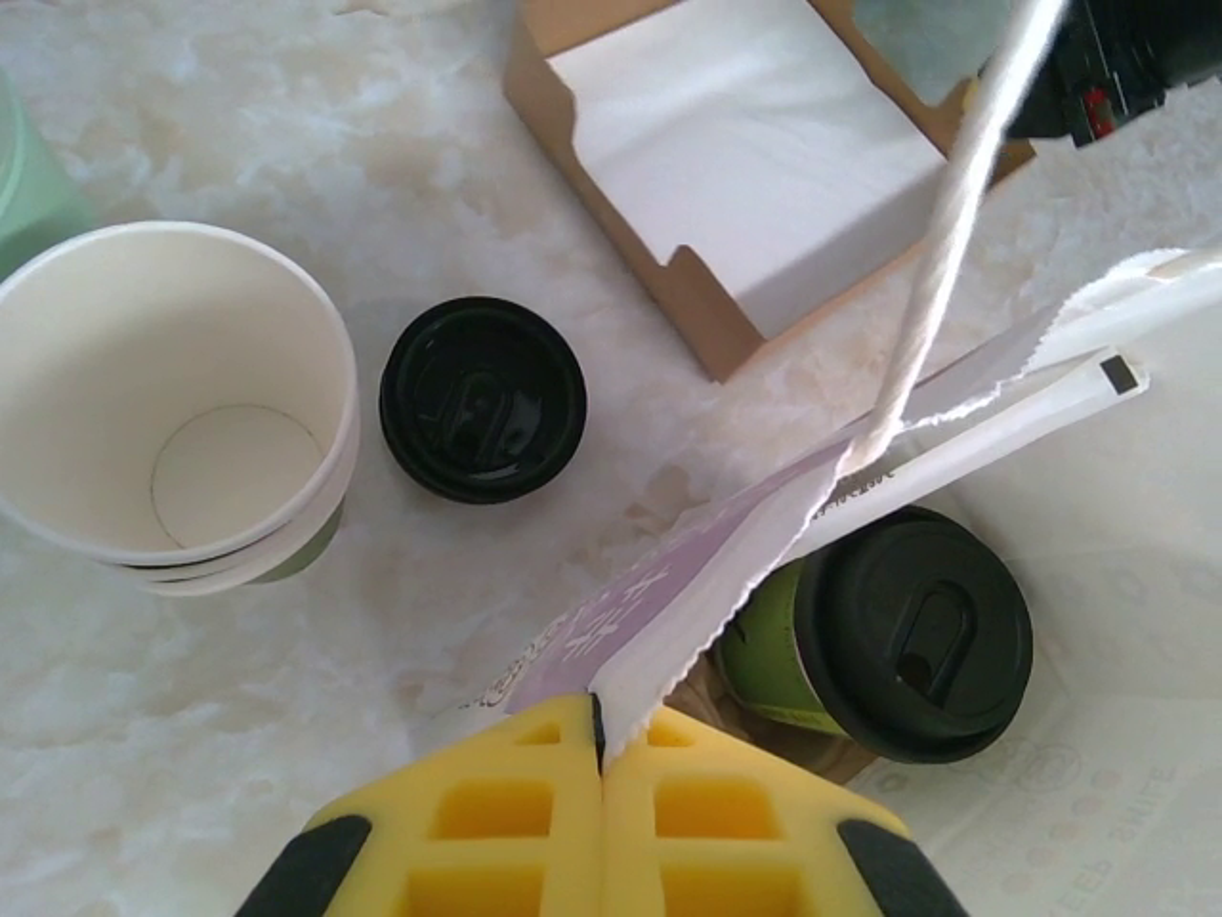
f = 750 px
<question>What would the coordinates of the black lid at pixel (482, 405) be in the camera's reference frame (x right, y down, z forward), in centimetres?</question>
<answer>-5.2, -2.6, 33.9</answer>
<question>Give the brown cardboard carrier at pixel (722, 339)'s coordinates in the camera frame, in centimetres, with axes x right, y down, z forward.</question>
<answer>6.1, -6.2, 37.1</answer>
